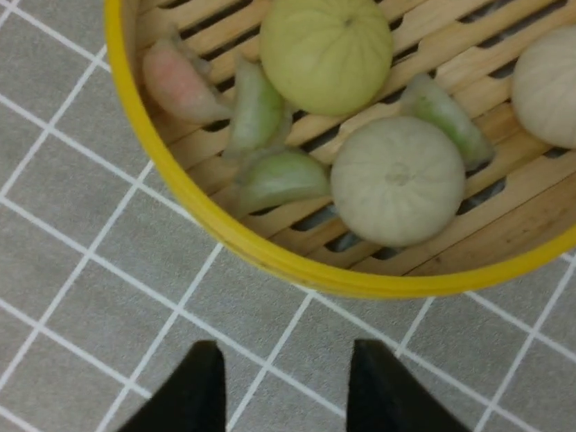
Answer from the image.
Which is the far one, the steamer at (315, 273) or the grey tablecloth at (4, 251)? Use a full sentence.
Between the grey tablecloth at (4, 251) and the steamer at (315, 273), the one that lies farther from the camera is the grey tablecloth.
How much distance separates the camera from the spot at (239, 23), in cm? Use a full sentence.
The spot at (239, 23) lies at roughly 27.5 cm from the camera.
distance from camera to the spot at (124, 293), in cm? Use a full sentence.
The distance from the camera to the spot at (124, 293) is 28.0 cm.
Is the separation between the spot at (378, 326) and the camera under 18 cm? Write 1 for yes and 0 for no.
0
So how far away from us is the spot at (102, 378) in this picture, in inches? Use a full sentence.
The spot at (102, 378) lies at roughly 10.8 in from the camera.
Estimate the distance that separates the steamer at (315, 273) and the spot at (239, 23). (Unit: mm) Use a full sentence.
The segment joining the steamer at (315, 273) and the spot at (239, 23) has a length of 121 mm.
